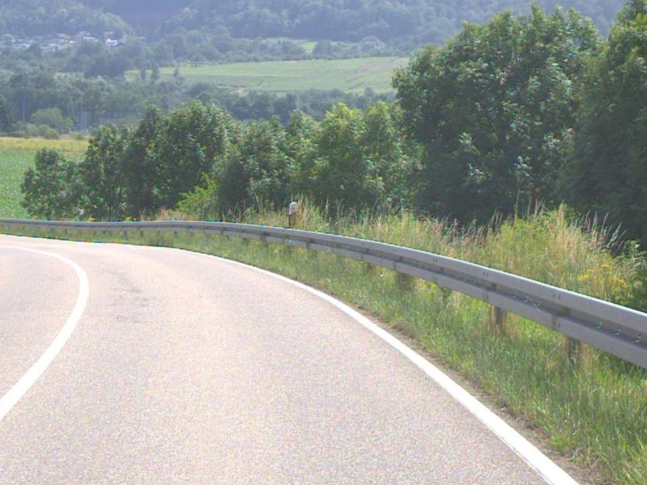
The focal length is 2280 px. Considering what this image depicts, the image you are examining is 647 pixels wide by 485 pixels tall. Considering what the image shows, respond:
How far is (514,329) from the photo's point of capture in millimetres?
19933

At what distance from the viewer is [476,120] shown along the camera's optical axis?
47.3m

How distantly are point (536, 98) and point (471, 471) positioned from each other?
36.1 meters

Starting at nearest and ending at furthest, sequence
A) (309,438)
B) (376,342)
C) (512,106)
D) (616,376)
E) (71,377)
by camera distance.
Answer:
(309,438), (616,376), (71,377), (376,342), (512,106)

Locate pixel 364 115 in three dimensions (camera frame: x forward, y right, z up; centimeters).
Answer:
(6483, 116, 359)

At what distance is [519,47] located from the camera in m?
47.9

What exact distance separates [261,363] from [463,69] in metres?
30.1

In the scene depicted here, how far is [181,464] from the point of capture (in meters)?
12.3

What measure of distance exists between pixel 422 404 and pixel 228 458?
9.93 feet

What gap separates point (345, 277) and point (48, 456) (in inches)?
795

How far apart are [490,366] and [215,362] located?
293 cm

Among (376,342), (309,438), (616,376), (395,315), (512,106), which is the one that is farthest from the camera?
(512,106)

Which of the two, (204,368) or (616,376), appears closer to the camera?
(616,376)

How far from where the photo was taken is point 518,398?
15.5 metres

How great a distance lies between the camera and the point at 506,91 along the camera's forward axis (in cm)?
4739

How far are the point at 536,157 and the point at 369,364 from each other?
2826 cm

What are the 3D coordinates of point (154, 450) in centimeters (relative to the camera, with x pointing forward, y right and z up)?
(1294, -96, -117)

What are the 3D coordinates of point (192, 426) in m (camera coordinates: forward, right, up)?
(14.28, -0.82, -1.14)

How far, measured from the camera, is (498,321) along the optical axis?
20.1m

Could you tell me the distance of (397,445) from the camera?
512 inches

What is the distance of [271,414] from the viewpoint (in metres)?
14.9

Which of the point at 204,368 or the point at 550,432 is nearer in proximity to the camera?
the point at 550,432

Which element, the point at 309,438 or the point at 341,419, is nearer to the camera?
the point at 309,438
